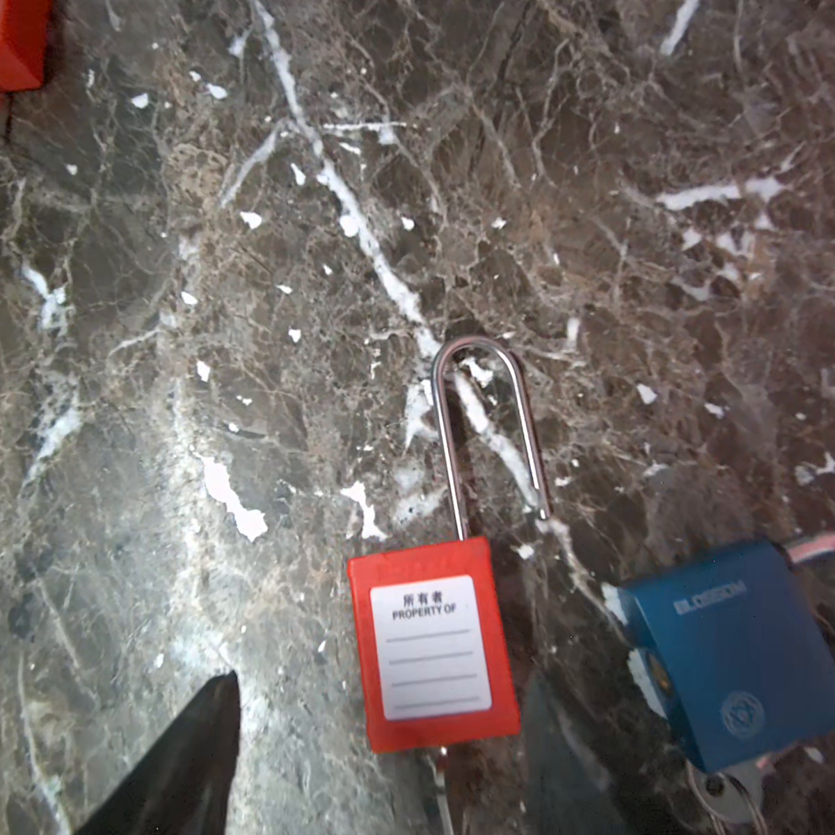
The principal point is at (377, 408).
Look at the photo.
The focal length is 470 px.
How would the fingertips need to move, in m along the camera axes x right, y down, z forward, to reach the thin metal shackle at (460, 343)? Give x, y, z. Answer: [0.028, -0.076, 0.058]
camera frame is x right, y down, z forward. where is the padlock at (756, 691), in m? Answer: [0.094, 0.061, 0.116]
